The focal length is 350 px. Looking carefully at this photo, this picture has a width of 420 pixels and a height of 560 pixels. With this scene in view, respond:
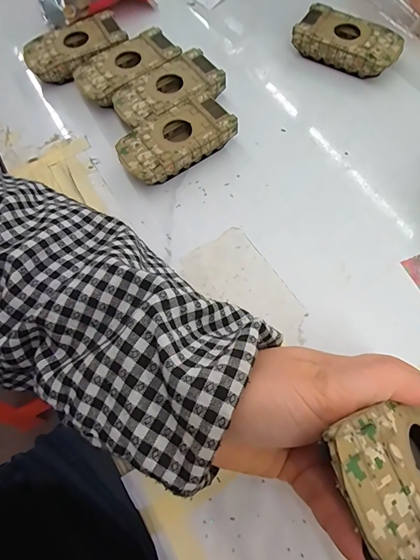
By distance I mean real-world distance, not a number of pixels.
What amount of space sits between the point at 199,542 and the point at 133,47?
400 mm

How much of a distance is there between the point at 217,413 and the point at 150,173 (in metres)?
0.203

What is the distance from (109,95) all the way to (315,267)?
9.21 inches

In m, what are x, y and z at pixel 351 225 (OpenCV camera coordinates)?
(0.111, -0.043, 0.278)

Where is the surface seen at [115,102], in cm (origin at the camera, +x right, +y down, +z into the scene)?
(-8.4, -15.7, 31.2)

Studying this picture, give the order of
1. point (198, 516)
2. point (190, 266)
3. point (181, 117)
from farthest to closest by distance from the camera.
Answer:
point (181, 117)
point (190, 266)
point (198, 516)

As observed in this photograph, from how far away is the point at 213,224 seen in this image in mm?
282

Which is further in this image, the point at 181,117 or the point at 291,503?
the point at 181,117

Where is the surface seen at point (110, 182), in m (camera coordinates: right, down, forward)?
(-0.086, -0.084, 0.303)

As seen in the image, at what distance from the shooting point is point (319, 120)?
0.321 m

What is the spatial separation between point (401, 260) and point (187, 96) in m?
0.222

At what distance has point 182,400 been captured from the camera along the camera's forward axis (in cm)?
14.4

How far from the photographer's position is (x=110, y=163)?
1.014ft

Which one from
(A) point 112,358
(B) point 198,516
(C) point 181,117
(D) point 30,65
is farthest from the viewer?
(D) point 30,65

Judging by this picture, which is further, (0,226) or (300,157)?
(300,157)

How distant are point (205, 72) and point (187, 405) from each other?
0.294 metres

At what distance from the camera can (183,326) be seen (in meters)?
0.174

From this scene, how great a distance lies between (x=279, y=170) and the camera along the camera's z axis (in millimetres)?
301

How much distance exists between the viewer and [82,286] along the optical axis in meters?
0.178

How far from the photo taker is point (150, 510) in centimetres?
21.0

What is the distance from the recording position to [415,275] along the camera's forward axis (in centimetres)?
26.0

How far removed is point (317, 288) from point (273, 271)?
0.113ft

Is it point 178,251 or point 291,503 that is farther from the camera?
point 178,251
